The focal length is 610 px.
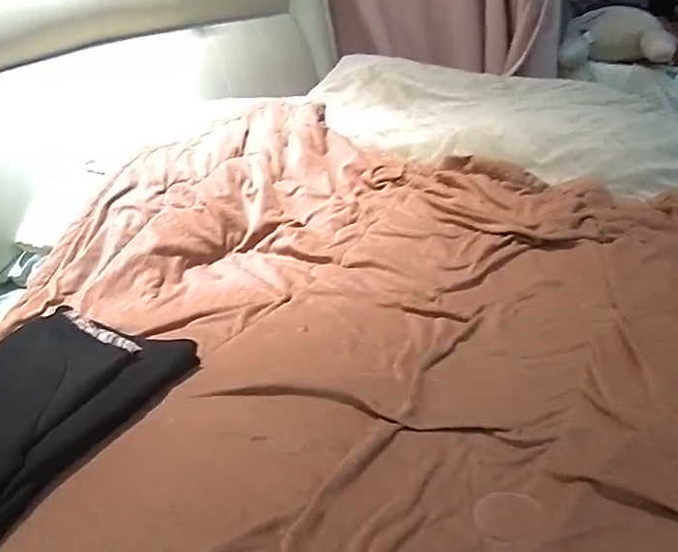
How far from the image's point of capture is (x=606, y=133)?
1.110 meters

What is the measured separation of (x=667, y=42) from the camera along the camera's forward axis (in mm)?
1303

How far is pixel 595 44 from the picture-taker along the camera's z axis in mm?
1334

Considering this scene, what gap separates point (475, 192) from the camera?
0.987m

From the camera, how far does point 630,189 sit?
991 millimetres
